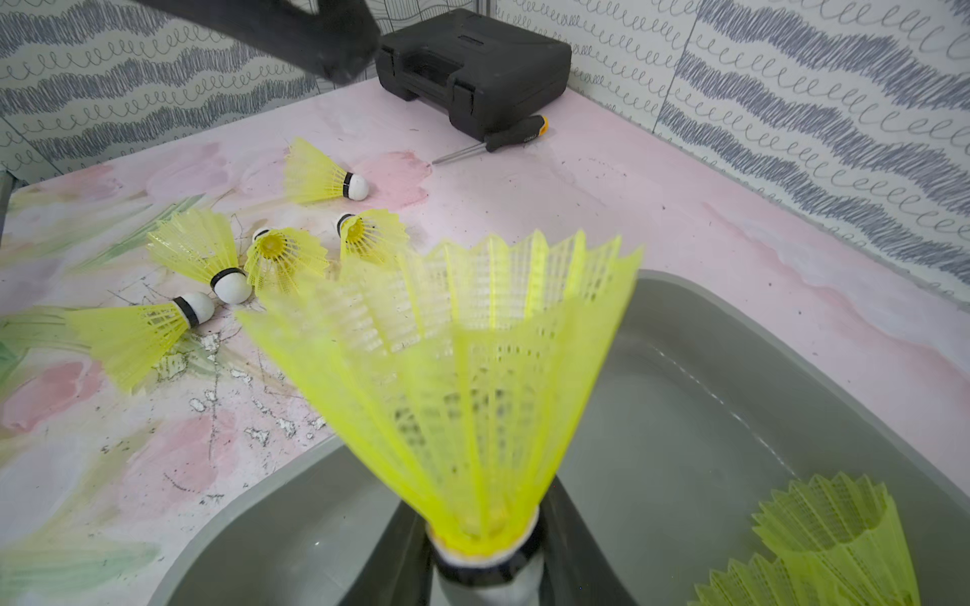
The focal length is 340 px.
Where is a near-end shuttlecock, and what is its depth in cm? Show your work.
Pixel: (372, 232)
Edge pixels: (341, 242), (406, 232)
Size in the image = sqrt((406 - 341)^2 + (242 - 232)^2) = 66 px
Real size ≈ 6.2 cm
Distance = focal length * real size / size in the image = 340 * 6.2 / 66 = 31.9 cm
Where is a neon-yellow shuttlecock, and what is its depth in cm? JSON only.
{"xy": [830, 526], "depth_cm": 18.7}
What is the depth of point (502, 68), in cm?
42.4
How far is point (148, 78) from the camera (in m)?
0.442
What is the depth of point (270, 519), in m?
0.172
